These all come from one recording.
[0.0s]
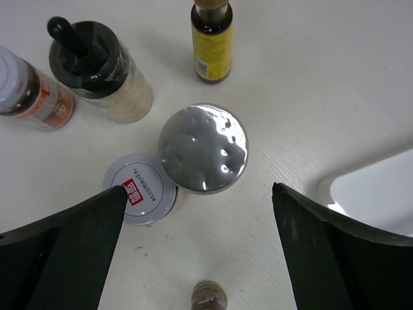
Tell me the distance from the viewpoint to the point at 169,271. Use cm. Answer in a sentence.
The range from the camera to the point at 169,271 is 29.1 cm.
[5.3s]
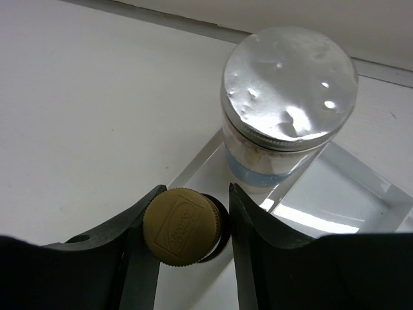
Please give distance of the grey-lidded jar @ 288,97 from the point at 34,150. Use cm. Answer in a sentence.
distance from the grey-lidded jar @ 288,97 to the point at 34,150 is roughly 28.4 cm
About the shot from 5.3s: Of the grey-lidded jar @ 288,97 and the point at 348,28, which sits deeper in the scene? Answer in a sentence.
When the grey-lidded jar @ 288,97 and the point at 348,28 are compared by camera distance, the farther is the point at 348,28.
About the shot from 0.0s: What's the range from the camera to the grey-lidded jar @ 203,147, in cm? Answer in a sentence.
The depth of the grey-lidded jar @ 203,147 is 15.6 cm.
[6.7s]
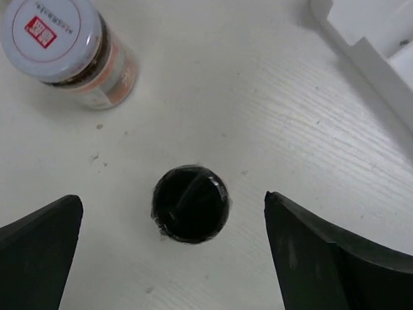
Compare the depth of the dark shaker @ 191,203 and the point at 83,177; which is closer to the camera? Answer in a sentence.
Depth-wise, of the dark shaker @ 191,203 and the point at 83,177, the nearer is the dark shaker @ 191,203.
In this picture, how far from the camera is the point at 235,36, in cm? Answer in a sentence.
The z-distance from the camera to the point at 235,36 is 28.3 cm.
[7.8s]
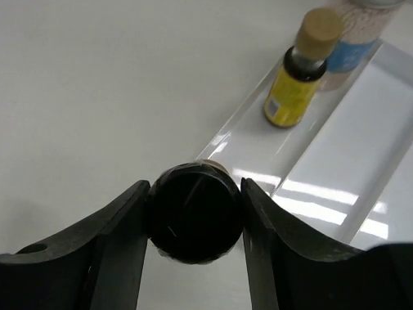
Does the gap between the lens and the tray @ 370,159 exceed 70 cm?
no
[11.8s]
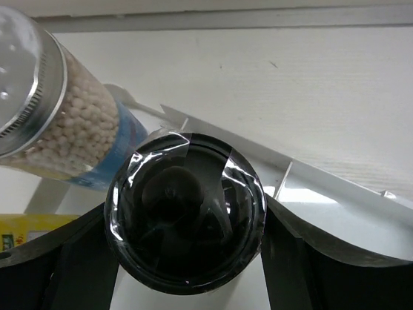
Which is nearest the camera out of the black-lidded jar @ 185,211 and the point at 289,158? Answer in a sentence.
Of the point at 289,158 and the black-lidded jar @ 185,211, the one nearer the lens is the black-lidded jar @ 185,211.
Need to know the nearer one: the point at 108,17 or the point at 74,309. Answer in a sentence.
In this photo, of the point at 108,17 and the point at 74,309, the one closer to the camera is the point at 74,309.
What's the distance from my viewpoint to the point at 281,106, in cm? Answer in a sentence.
The point at 281,106 sits 24.6 cm from the camera.
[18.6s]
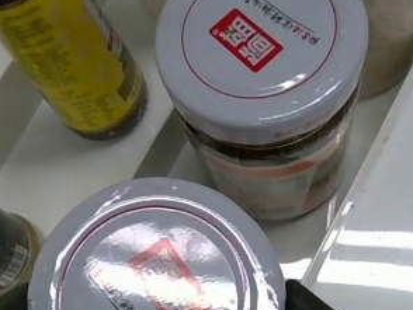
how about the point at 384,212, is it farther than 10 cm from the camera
yes
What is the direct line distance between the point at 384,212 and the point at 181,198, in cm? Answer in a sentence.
The point at 181,198 lies at a distance from the point at 384,212 of about 12.9 cm.
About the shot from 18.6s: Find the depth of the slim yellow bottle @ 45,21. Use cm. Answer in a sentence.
The distance from the camera to the slim yellow bottle @ 45,21 comes out to 18.8 cm.
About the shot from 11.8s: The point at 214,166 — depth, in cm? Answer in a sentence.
The distance from the camera to the point at 214,166 comes out to 11.5 cm.
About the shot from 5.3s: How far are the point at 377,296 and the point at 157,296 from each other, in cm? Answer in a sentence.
The 3D distance between the point at 377,296 and the point at 157,296 comes to 23.3 cm.
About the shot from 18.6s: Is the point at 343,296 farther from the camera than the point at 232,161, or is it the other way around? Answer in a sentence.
Between the point at 232,161 and the point at 343,296, the one that lies farther from the camera is the point at 343,296.
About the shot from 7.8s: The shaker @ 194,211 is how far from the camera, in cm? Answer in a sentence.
Looking through the camera, the shaker @ 194,211 is about 12.7 cm away.
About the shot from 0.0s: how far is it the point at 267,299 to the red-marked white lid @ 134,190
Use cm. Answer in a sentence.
Between the point at 267,299 and the red-marked white lid @ 134,190, the distance is 19.9 cm.
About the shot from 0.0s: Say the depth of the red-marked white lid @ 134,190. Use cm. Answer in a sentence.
Along the camera's viewing axis, the red-marked white lid @ 134,190 is 21.0 cm out.
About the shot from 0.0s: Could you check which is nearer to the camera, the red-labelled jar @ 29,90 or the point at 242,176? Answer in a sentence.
Comparing how far the red-labelled jar @ 29,90 and the point at 242,176 are from the camera, the nearer is the red-labelled jar @ 29,90.
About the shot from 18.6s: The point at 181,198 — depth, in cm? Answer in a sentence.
The point at 181,198 is at a depth of 13.4 cm.
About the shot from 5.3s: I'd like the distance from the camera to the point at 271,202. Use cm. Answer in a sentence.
From where the picture was taken, the point at 271,202 is about 23.9 cm away.
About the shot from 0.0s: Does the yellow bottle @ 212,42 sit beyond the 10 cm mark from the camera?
yes
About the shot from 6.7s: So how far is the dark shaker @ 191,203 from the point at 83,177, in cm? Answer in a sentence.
A straight line from the dark shaker @ 191,203 to the point at 83,177 would be 14.9 cm long.
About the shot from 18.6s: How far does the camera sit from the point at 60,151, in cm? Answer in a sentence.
Seen from the camera, the point at 60,151 lies at a depth of 27.1 cm.
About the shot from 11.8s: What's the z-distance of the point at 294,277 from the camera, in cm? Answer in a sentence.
From where the picture was taken, the point at 294,277 is about 8.3 cm away.
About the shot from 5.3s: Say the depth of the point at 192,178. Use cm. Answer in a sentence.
Along the camera's viewing axis, the point at 192,178 is 25.5 cm out.
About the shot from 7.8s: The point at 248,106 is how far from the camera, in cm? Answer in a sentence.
Relative to the camera, the point at 248,106 sits at a depth of 36.7 cm.
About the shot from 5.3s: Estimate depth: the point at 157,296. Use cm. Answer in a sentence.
The distance between the lens and the point at 157,296 is 22.5 cm.
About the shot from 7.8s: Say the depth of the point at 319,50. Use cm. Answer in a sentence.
The picture puts the point at 319,50 at a depth of 22.8 cm.
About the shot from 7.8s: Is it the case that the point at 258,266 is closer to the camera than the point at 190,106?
yes
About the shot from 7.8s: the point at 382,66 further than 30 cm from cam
yes
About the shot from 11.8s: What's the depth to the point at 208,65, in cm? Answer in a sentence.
Seen from the camera, the point at 208,65 lies at a depth of 26.5 cm.
